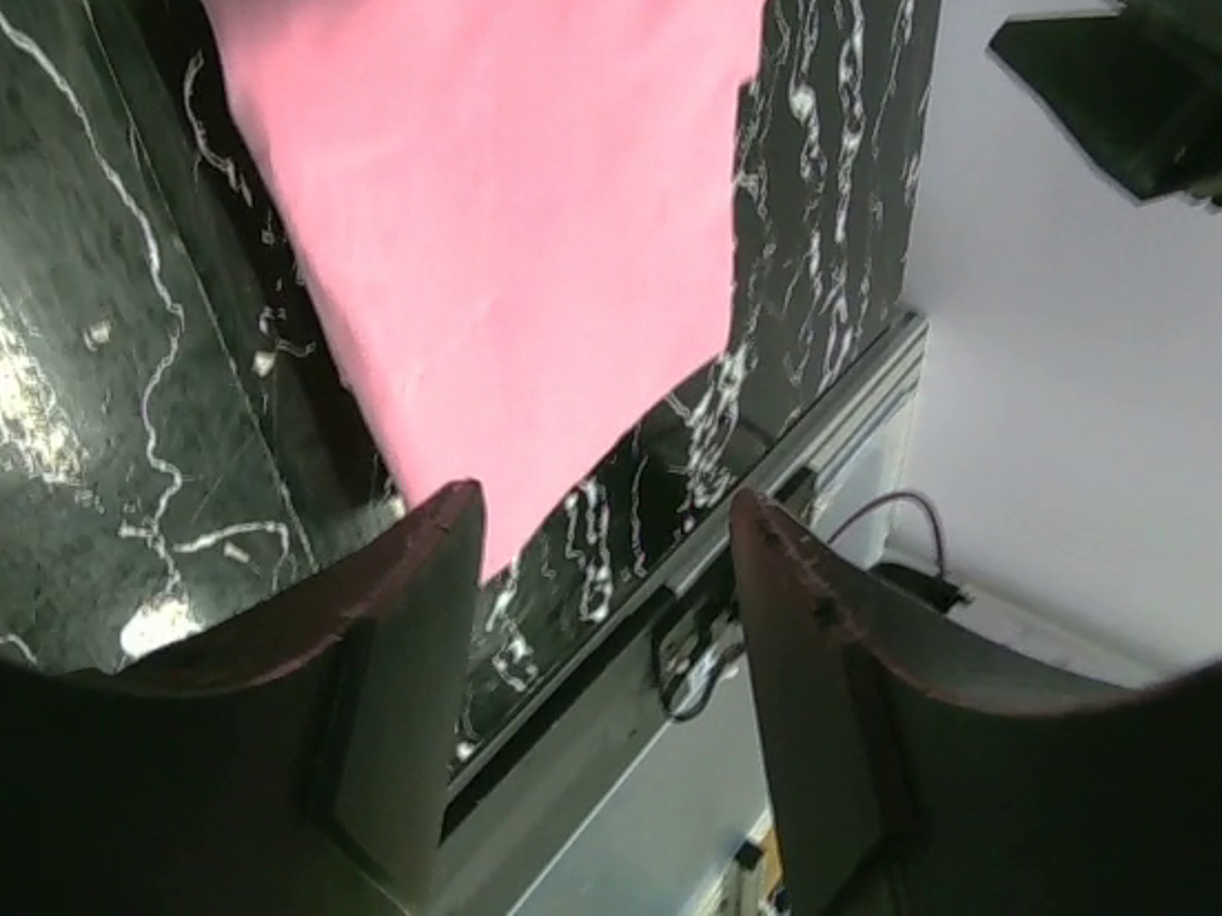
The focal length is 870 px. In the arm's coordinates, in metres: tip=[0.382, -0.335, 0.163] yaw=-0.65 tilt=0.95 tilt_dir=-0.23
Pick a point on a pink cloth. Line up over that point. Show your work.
Pink cloth: at (489, 52)
Where the gripper would land: (163, 281)
Offset right in the picture ≈ 0.079 m
Offset up in the picture ≈ 0.053 m
Picture right, in the arm's axes = (cos(yaw), sin(yaw)) = (cos(-0.65), sin(-0.65)) = (0.796, -0.605)
Picture up, in the arm's axes = (-sin(yaw), cos(yaw)) = (0.605, 0.796)
Move = offset right × picture right + offset up × picture up = 0.079 × (0.796, -0.605) + 0.053 × (0.605, 0.796) = (0.095, -0.006) m
Target = tip + move = (0.382, -0.335) + (0.095, -0.006) = (0.477, -0.341) m
Distance to move = √(0.095² + (-0.006)²) = 0.095 m
Lined up to begin with (within 0.02 m)? 0.095 ≥ 0.02, so no
